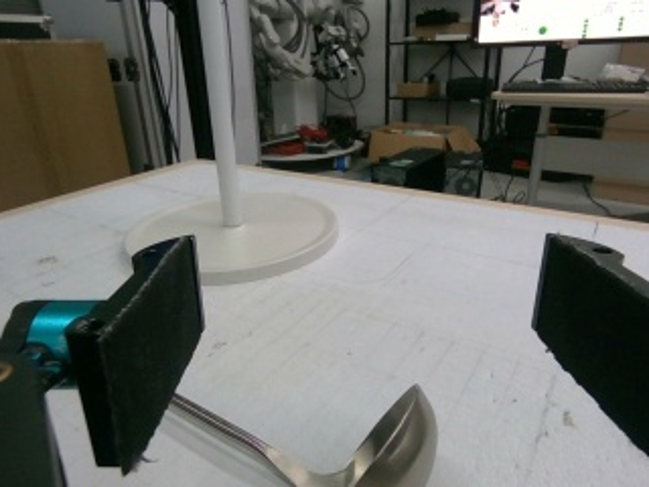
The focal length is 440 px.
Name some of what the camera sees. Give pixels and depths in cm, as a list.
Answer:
- metal ladle (394, 449): 15.2 cm

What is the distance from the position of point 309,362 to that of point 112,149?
2146mm

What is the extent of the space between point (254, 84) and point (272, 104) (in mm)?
304

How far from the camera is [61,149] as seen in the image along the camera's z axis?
190.4 cm

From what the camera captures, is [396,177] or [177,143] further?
[396,177]

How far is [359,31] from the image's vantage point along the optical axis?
10.007ft

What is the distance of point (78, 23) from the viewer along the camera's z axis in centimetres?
214.5

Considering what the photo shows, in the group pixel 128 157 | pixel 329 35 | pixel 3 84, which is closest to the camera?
pixel 3 84

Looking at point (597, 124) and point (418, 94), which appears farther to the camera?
point (418, 94)

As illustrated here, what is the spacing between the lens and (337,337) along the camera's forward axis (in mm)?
276

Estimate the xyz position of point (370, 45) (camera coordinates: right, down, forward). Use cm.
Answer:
(31.8, -137.9, 306.4)

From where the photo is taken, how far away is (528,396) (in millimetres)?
222

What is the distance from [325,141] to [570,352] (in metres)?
2.916

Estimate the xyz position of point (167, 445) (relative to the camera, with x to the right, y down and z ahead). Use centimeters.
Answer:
(-7.4, 9.5, 20.7)

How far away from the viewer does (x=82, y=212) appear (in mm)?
523

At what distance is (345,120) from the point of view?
10.360 feet

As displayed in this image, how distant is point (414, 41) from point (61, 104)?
6.708 feet

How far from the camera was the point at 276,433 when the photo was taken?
0.690 feet
